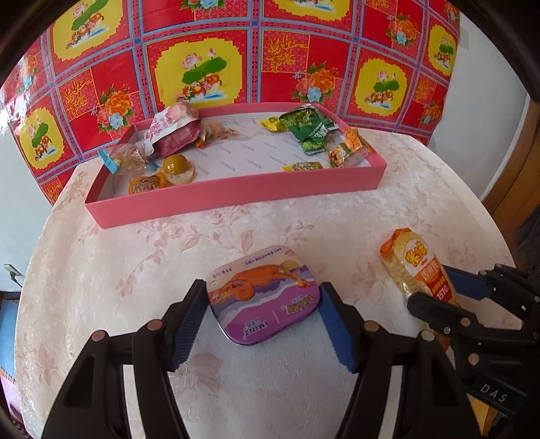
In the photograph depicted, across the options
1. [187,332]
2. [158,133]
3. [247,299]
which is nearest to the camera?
[187,332]

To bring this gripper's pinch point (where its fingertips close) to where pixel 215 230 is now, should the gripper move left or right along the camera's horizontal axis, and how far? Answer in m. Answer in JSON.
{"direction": "left", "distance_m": 0.034}

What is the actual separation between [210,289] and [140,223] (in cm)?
9.7

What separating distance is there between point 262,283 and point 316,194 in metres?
0.105

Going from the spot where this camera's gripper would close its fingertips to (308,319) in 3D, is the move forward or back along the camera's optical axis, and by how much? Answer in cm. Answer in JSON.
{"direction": "back", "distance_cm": 1.8}

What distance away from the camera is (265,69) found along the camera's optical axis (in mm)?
214

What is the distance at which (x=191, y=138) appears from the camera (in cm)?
20.8

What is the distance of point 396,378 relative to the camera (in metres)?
0.084

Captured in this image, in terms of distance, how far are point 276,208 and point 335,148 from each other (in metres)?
0.102

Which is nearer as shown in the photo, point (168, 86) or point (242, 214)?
point (242, 214)

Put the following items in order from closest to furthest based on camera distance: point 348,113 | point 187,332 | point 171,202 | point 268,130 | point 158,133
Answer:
point 187,332 < point 171,202 < point 158,133 < point 268,130 < point 348,113

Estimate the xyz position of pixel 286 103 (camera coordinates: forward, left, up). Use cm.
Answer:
(25.7, -3.6, 18.4)

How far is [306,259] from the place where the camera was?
13.9 cm

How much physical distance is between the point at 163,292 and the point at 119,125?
25.8 centimetres

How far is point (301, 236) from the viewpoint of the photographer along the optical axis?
150 mm

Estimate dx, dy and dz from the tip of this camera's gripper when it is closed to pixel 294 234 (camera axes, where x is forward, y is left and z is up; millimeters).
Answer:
(21, -25, 32)

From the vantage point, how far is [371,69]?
216 millimetres

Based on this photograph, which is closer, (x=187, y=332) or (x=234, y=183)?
(x=187, y=332)

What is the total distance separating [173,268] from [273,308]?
0.074 m

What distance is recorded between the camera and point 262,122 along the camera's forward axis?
0.245m

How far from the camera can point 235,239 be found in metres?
0.147

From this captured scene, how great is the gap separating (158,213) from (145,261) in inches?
1.63

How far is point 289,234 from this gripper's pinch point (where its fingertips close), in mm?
43

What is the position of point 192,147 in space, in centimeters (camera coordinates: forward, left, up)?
(22.3, 8.2, 9.8)

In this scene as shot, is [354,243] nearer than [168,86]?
Yes

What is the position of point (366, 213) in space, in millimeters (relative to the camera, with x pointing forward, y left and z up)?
(167, -94, 15)

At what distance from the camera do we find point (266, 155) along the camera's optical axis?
21.4 cm
